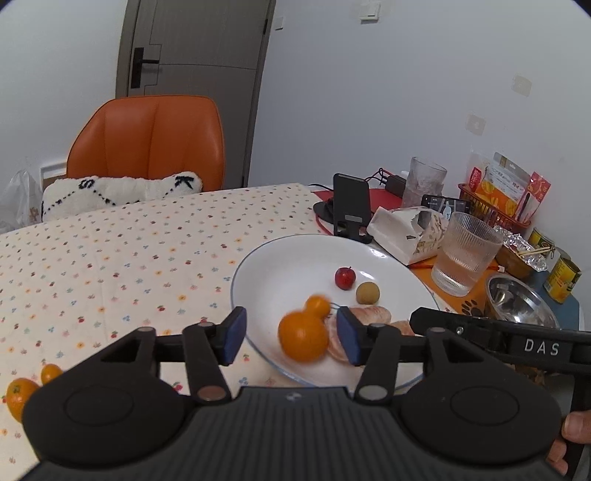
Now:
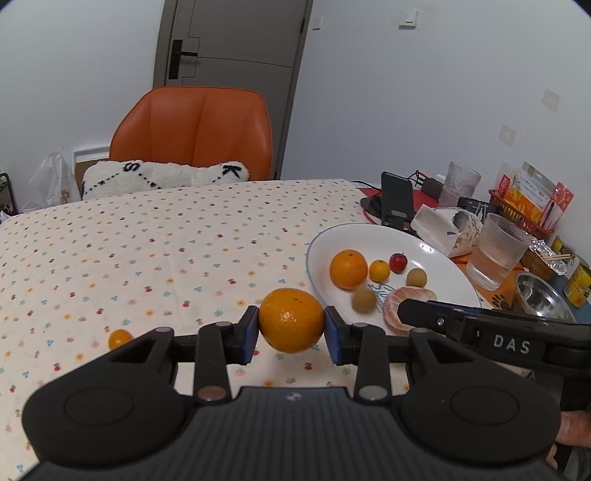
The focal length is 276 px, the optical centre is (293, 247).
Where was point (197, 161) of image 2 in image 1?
[151, 173]
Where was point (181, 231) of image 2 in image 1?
[117, 254]
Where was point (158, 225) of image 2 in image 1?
[97, 249]
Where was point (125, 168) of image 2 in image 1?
[80, 186]
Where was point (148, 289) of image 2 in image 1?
[81, 319]
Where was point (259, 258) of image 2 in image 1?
[191, 280]
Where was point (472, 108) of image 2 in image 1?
[438, 99]
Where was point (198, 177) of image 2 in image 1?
[151, 190]
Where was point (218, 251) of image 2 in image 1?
[151, 274]
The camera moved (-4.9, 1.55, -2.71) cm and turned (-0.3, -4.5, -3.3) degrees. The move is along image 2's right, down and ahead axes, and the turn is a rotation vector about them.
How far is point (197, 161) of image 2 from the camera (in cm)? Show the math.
Same point in image 1: (151, 173)
Lens distortion: too large to triangulate
Depth by eye: about 72.4 cm
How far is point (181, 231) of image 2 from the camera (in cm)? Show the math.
Same point in image 1: (117, 254)
Lens distortion: too large to triangulate
Depth by eye: about 33.4 cm
